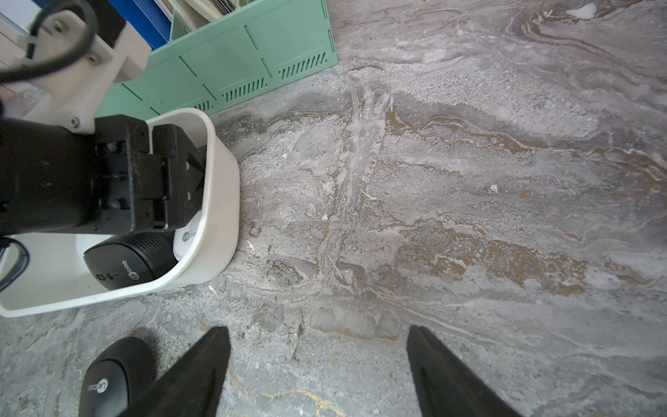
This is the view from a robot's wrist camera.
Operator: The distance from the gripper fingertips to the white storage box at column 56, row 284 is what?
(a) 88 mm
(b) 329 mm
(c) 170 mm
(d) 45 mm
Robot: b
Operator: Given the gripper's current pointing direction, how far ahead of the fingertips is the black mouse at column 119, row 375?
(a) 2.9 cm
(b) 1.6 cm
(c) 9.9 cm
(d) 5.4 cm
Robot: d
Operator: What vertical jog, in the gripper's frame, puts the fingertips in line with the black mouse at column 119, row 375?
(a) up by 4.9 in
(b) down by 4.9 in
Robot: b
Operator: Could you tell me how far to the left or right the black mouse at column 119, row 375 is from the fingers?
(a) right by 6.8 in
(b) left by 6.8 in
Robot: b
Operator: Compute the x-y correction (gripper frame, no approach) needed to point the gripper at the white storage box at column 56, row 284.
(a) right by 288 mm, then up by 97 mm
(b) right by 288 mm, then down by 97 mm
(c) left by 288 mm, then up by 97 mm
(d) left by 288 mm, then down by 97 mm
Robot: d
